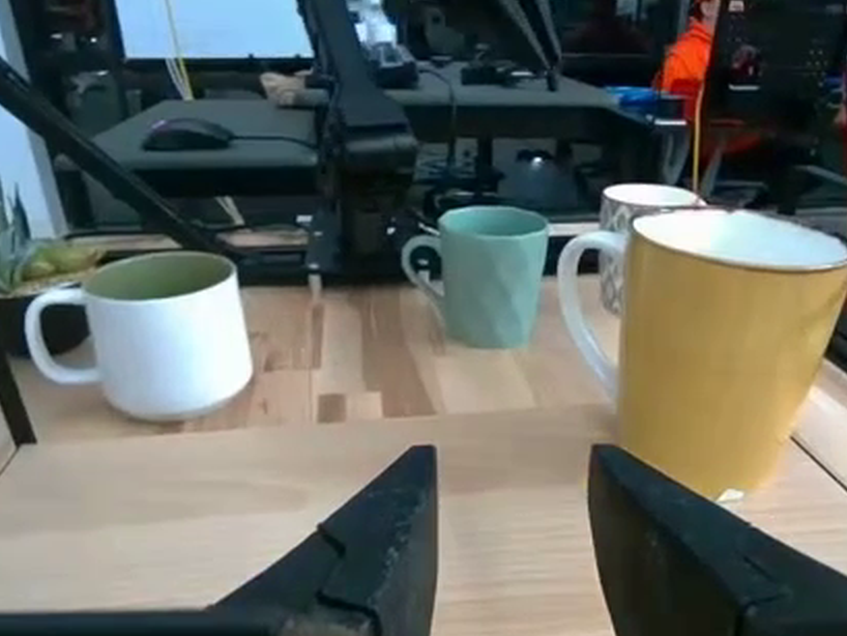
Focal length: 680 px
the yellow mug at (x=725, y=347) lateral displacement relative to the gripper: 3.8 inches right
forward distance from fingertips along the gripper's axis to the yellow mug at (x=725, y=347): 6.2 inches
